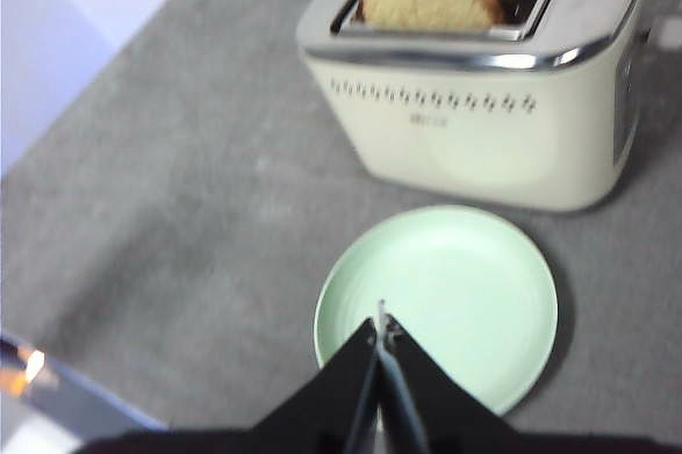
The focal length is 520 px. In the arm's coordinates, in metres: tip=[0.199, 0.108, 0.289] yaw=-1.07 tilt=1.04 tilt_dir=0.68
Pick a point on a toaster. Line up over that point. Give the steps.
Toaster: pixel (488, 128)
Spot straight below the gripper: below the image
Gap right in the image: about 0.037 m
Gap up in the image: about 0.225 m
Image right, in the arm's axes = (cos(yaw), sin(yaw)) = (cos(-1.07), sin(-1.07)) = (0.480, -0.877)
Image up, in the arm's axes = (-sin(yaw), cos(yaw)) = (0.877, 0.480)
Move = gap right * image right + gap up * image up = 0.037 * (0.480, -0.877) + 0.225 * (0.877, 0.480) = (0.215, 0.076) m
New position = tip + move = (0.199, 0.108) + (0.215, 0.076) = (0.414, 0.184) m
Distance to move = sqrt(0.215^2 + 0.076^2) = 0.228 m
Lined up before the move (within 0.02 m)? 0.228 >= 0.02, so no
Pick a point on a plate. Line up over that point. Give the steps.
Plate: pixel (447, 290)
Spot straight below the gripper: below the image
Gap right in the image: about -0.019 m
Gap up in the image: about 0.169 m
Image right, in the arm's axes = (cos(yaw), sin(yaw)) = (cos(-1.07), sin(-1.07)) = (0.480, -0.877)
Image up, in the arm's axes = (-sin(yaw), cos(yaw)) = (0.877, 0.480)
Move = gap right * image right + gap up * image up = -0.019 * (0.480, -0.877) + 0.169 * (0.877, 0.480) = (0.139, 0.098) m
New position = tip + move = (0.199, 0.108) + (0.139, 0.098) = (0.338, 0.206) m
Distance to move = sqrt(0.139^2 + 0.098^2) = 0.170 m
Lined up before the move (within 0.02 m)? 0.170 >= 0.02, so no
